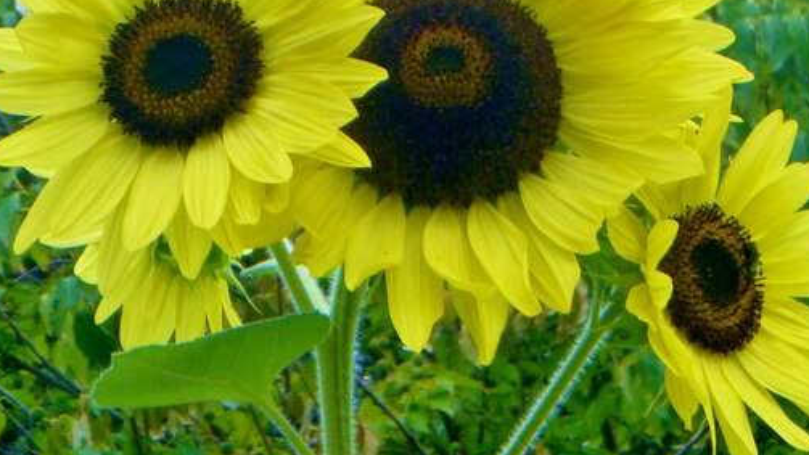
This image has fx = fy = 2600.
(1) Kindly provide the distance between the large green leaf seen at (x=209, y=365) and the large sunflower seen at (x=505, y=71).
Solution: 13.1 cm
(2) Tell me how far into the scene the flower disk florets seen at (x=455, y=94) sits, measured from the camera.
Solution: 80.1 cm
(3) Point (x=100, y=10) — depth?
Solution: 80.5 cm
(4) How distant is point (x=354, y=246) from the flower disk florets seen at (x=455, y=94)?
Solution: 5.7 cm
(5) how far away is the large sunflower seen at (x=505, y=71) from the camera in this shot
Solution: 81.0 cm
